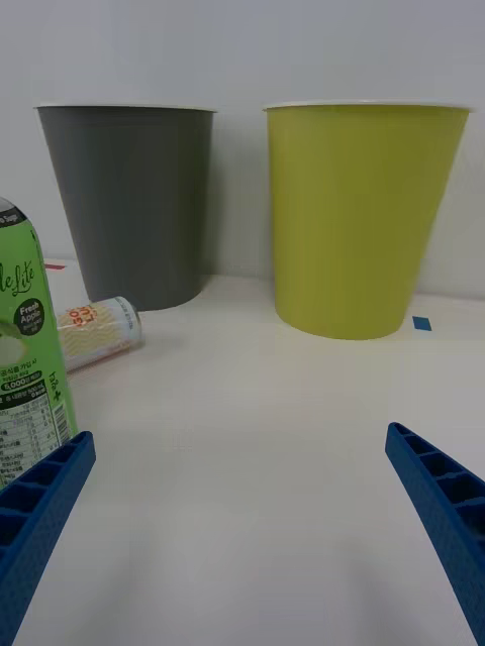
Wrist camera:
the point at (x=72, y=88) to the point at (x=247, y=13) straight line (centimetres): 25.9
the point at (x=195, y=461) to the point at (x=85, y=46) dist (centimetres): 55.2
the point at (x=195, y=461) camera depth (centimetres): 27.1
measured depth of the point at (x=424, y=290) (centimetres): 57.0
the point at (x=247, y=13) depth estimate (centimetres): 46.6
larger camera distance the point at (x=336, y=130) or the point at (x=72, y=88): point at (x=72, y=88)
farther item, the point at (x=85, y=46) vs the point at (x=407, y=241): point at (x=85, y=46)
